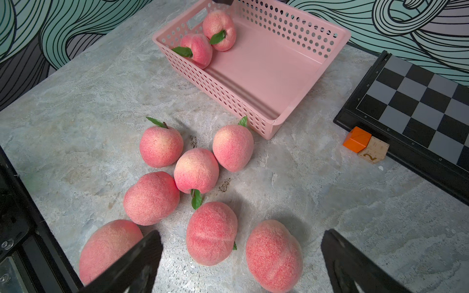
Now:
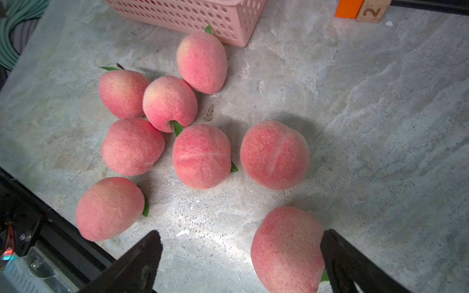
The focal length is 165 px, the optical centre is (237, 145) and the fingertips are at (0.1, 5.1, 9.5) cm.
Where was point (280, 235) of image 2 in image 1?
out of view
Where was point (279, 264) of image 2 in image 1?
out of view
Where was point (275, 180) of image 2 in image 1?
[271, 286]
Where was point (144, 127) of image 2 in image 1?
[169, 187]
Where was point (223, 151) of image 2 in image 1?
[232, 236]
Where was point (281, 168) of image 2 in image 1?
[279, 278]
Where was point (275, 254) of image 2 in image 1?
out of view
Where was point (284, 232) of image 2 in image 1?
out of view
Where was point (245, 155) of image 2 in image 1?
[252, 253]
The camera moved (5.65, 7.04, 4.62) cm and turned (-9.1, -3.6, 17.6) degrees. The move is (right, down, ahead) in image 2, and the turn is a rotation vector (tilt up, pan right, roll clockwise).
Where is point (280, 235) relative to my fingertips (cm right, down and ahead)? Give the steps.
In image 1: out of view, so can't triangulate
Depth by eye: about 15.4 cm
Right of the camera: about 4.0 cm
Down from the camera: about 7.9 cm
Offset = (right, down, depth) - fingertips = (4.0, 7.9, 15.4) - (0.1, 5.1, 9.5) = (3.9, 2.8, 5.9) cm
Would the fingertips close on that exact spot? no
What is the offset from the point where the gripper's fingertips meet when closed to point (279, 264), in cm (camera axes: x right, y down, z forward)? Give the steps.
In image 1: out of view, so can't triangulate
Depth by eye: about 14.2 cm
Right of the camera: about 3.6 cm
Down from the camera: about 9.6 cm
Offset = (right, down, depth) - fingertips = (3.6, 9.6, 14.2) - (0.1, 5.1, 9.5) = (3.5, 4.5, 4.7) cm
Would the fingertips close on that exact spot? no
